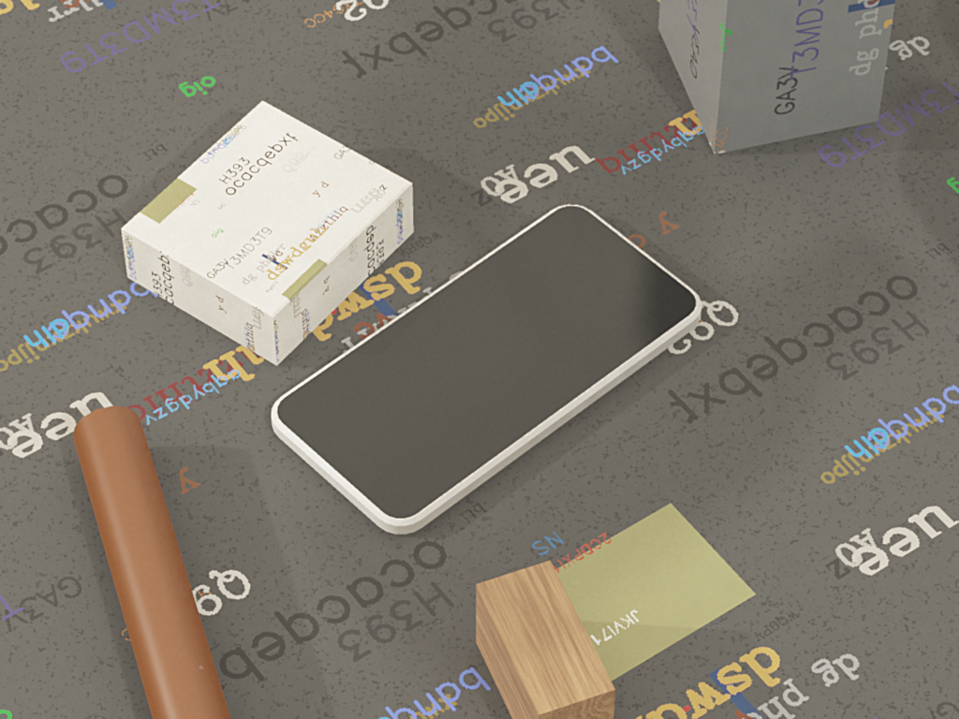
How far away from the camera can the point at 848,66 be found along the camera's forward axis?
119.9 cm

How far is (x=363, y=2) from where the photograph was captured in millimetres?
1273

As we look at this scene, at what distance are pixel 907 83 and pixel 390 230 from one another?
0.743 ft

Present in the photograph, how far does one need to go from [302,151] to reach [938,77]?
0.865 feet

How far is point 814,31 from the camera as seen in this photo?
117.9 cm

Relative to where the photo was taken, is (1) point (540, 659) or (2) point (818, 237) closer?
(1) point (540, 659)

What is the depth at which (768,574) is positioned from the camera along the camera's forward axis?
1.09 meters

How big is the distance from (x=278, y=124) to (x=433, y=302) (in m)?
0.10

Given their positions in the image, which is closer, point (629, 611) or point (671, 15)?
point (629, 611)

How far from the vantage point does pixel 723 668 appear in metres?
1.06

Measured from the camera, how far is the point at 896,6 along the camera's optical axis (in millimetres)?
1272

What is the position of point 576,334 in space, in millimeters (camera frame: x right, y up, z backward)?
(36, 9, -1148)

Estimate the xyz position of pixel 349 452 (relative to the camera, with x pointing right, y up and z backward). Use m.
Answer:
(-0.047, -0.034, -1.112)

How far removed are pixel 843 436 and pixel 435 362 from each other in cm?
15.2

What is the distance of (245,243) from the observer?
3.768ft

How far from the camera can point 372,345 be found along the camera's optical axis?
3.753 feet

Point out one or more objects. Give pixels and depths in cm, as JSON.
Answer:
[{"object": "box", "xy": [269, 231], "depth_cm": 115.2}]
